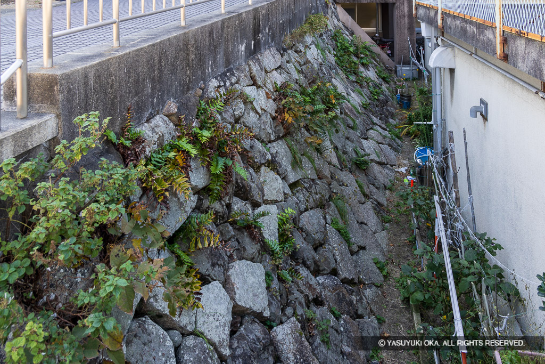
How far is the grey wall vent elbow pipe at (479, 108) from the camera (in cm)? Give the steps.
Edges: (483, 98), (483, 118)
Real span ≈ 27.7 cm
Apparent span = 118 - 98 = 20 px
Focal length ≈ 470 px
Depth = focal length × real span / apparent span = 470 × 27.7 / 20 = 651.0 cm
